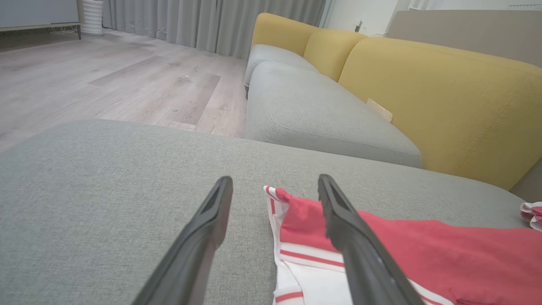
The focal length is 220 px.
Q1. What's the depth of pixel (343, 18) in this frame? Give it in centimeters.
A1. 251.5

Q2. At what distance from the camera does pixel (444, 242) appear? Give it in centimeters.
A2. 24.4

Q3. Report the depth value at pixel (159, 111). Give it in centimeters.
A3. 126.0

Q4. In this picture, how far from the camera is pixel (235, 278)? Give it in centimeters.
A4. 17.8

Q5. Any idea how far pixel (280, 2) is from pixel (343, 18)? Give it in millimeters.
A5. 1154

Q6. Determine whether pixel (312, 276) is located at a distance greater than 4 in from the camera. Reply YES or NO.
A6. YES

